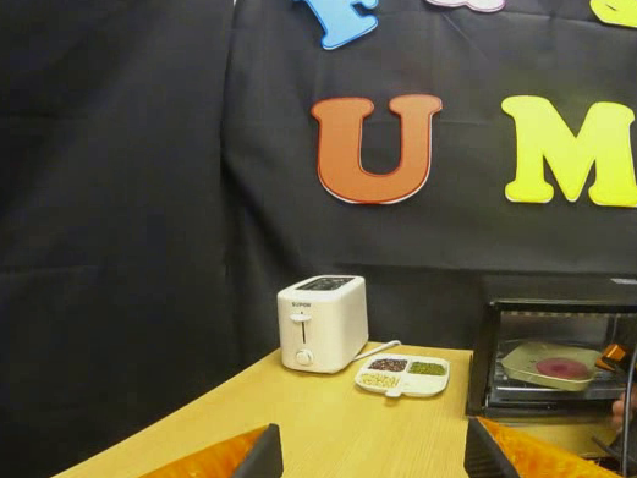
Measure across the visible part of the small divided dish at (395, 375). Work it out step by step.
Real size ≈ 15.3 cm
Edges: (356, 372), (448, 380)
Size in pixels = √((448 - 356)² + (380 - 372)²) = 92 px
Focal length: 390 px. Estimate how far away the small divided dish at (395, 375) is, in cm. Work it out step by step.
Distance = focal length · real size / size in pixels = 390 · 15.3 / 92 = 64.9 cm
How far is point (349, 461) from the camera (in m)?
0.403
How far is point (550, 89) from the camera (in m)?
0.772
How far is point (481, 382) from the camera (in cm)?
49.3
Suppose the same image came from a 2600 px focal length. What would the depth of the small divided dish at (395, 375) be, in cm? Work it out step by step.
Distance = focal length · real size / size in pixels = 2600 · 15.3 / 92 = 432.4 cm
